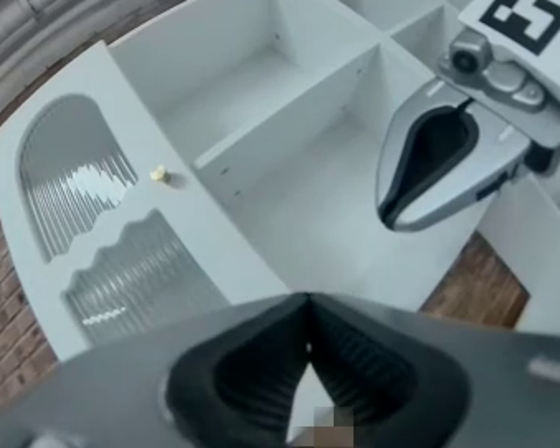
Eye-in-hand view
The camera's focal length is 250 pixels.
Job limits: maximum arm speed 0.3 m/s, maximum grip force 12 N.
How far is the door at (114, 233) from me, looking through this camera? 28.0 cm
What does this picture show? A gripper's view of a white cabinet with an open door and empty shelves, with another robotic gripper at the upper right.
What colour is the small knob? Gold
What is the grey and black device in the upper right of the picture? A robotic gripper
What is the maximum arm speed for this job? 0.3 m/s
